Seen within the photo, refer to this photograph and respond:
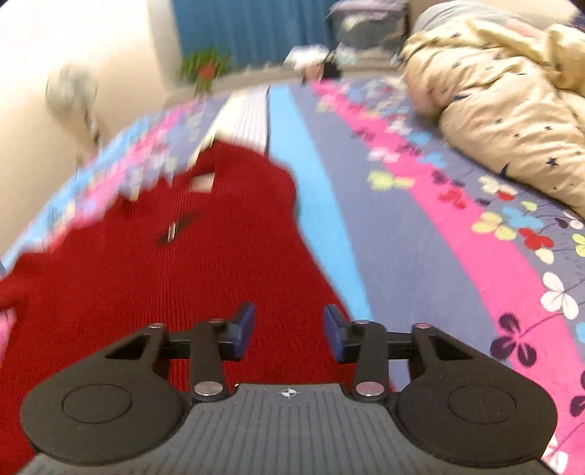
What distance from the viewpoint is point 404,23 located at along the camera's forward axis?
1.388 meters

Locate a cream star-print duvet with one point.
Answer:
(512, 95)

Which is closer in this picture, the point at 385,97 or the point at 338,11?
the point at 385,97

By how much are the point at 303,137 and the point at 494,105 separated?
44.8cm

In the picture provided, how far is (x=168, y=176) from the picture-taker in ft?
1.825

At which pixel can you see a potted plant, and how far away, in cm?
(205, 69), 170.0 cm

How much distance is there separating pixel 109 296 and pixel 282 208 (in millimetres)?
251

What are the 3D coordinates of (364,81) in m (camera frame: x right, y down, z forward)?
(0.388, -0.847, 1.204)

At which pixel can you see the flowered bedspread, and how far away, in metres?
[456, 255], 0.284 metres

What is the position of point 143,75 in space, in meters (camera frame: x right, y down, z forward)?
(-1.065, -1.231, 1.505)

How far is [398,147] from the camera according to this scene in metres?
0.545

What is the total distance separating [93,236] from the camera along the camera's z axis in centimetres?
39.1

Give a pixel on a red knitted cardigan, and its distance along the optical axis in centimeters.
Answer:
[153,277], 29.7 centimeters

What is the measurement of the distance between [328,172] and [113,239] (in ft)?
1.264

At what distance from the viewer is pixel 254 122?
799mm

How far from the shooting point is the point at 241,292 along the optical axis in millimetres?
269

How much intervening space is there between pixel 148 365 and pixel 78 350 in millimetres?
255

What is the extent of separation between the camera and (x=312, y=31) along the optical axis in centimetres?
185.8

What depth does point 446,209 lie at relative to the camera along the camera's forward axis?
35.6cm

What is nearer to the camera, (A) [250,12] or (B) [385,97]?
(B) [385,97]
